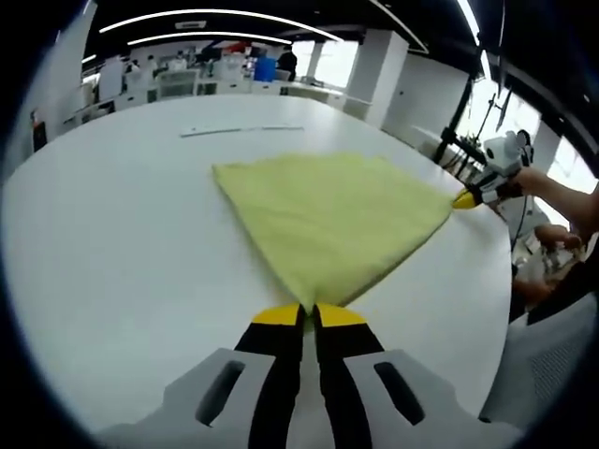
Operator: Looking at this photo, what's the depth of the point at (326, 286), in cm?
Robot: 13.9 centimeters
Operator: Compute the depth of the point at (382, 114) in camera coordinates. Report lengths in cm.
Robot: 396.5 centimeters
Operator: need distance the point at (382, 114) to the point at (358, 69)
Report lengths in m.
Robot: 1.216 meters
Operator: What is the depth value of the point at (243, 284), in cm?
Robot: 13.2 centimeters
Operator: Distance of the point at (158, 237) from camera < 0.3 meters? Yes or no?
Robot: yes
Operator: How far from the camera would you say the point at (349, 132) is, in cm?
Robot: 54.3 centimeters
